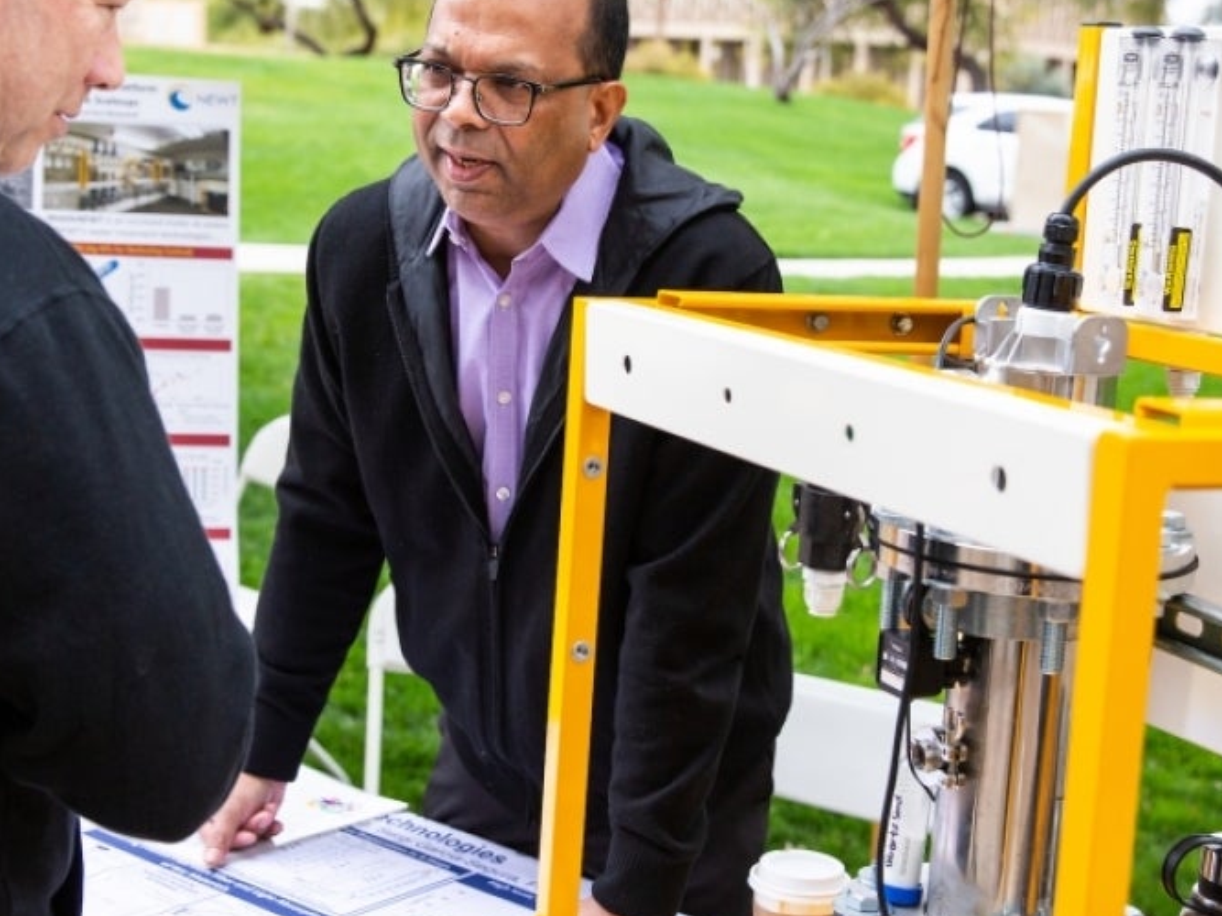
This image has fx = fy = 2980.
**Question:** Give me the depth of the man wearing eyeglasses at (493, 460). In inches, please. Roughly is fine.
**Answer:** About 101in

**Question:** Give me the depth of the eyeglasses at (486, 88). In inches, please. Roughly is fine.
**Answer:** About 98in

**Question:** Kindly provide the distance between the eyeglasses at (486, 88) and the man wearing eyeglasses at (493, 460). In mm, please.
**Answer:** About 323mm

